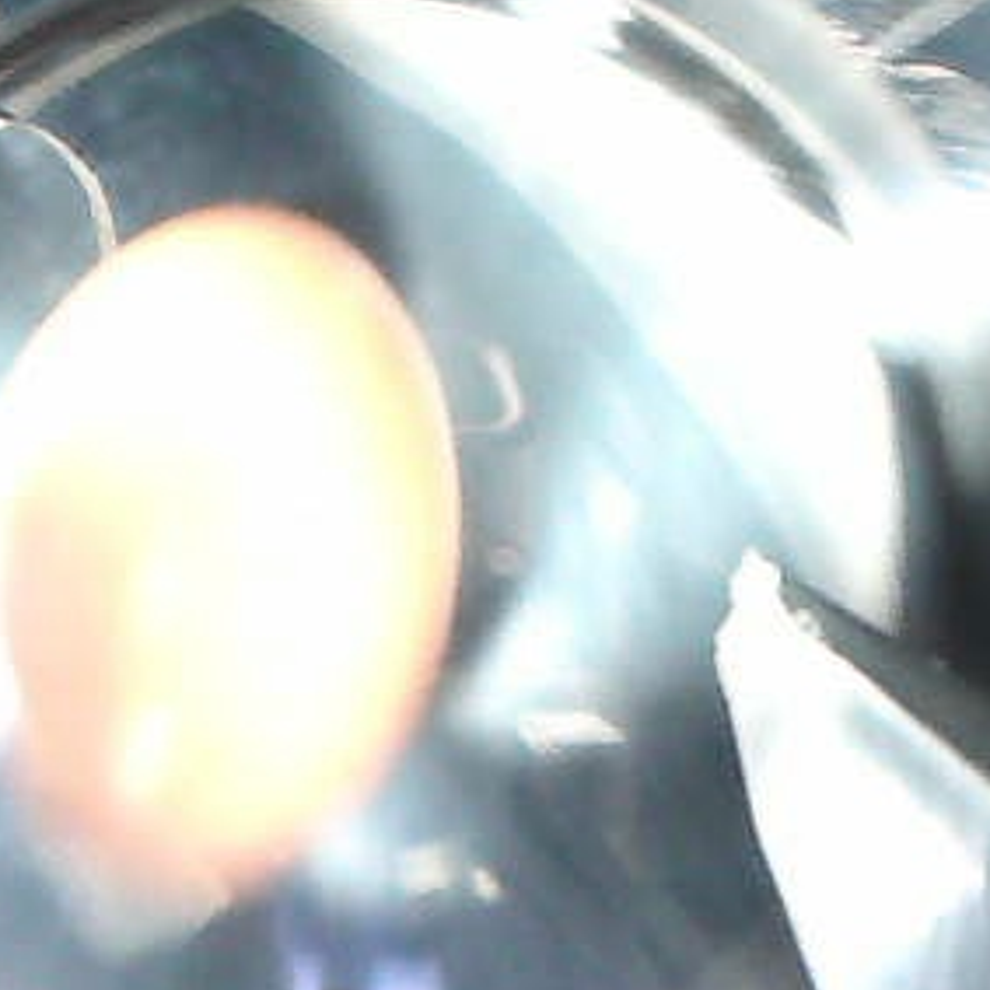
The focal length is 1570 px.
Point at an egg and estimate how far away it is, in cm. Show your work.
Location: (229, 550)
Edge pixels: (223, 211), (235, 893)
Size in pixels = √((235 − 223)² + (893 − 211)²) = 682 px
Physical size ≈ 5.4 cm
Depth = focal length × physical size / size in pixels = 1570 × 5.4 / 682 = 12.4 cm
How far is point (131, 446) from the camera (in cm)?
12.2
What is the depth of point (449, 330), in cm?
19.0
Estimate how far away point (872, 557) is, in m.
0.182
